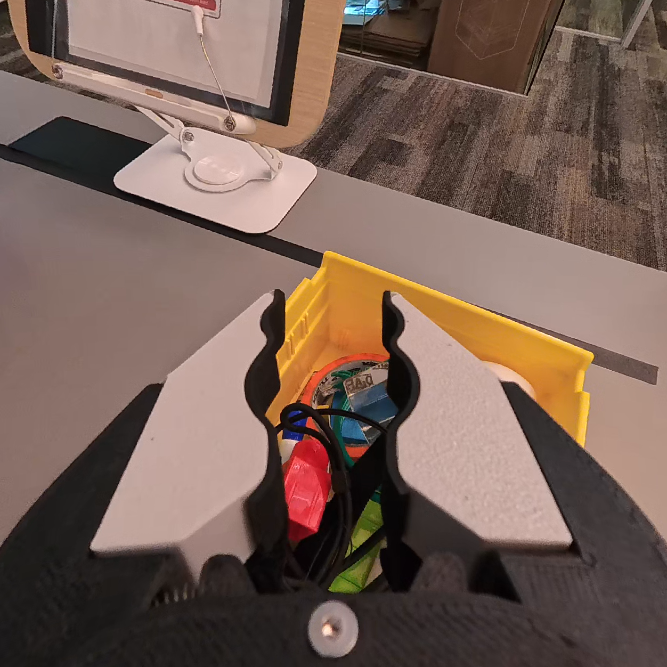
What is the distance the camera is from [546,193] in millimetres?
1827

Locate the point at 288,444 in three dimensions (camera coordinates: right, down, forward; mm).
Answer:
(-32, 80, 311)

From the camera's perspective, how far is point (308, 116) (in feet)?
1.23

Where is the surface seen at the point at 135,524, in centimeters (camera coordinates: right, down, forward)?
(-3.0, 2.9, 6.6)

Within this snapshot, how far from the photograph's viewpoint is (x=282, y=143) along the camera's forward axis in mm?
392

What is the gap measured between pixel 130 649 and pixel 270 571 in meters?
0.23

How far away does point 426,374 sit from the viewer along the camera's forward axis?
9.6 cm

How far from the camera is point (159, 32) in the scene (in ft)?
1.25

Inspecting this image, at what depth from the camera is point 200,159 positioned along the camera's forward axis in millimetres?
568

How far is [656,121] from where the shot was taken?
229.8 centimetres

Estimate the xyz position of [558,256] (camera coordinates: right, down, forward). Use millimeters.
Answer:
(271, -93, 511)

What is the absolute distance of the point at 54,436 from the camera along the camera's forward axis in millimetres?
347

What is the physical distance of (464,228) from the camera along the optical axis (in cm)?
53.2
